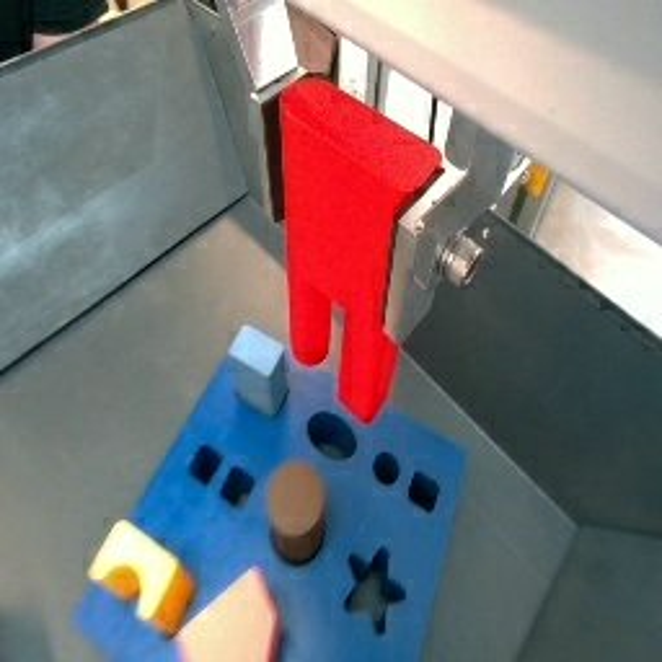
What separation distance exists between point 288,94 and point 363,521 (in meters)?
0.260

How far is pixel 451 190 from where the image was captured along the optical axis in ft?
0.342

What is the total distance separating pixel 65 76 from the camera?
0.464m

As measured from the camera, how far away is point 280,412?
36.2 cm

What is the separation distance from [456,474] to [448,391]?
0.100m

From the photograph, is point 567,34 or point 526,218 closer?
point 567,34

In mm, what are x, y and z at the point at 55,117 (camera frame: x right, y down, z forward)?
(-308, -184, 459)

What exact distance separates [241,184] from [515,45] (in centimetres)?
53.3

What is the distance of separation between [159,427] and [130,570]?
15.3 cm

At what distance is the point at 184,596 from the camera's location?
0.929 ft

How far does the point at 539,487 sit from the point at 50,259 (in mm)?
549

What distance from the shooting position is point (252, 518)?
319 millimetres

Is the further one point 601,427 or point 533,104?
point 601,427

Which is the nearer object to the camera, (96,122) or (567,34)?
(567,34)

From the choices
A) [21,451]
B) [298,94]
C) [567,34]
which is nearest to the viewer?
[567,34]

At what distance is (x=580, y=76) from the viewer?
0.062 meters

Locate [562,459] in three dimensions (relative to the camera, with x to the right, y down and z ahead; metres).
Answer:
(0.215, 0.087, 0.360)

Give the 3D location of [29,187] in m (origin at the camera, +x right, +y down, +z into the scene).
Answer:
(-0.327, -0.120, 0.445)

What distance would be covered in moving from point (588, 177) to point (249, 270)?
1.516 feet

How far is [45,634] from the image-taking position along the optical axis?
32.4 cm

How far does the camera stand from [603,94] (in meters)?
0.061

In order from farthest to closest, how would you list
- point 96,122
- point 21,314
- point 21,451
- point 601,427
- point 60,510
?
1. point 96,122
2. point 21,314
3. point 21,451
4. point 60,510
5. point 601,427

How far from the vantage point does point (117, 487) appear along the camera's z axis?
379 mm
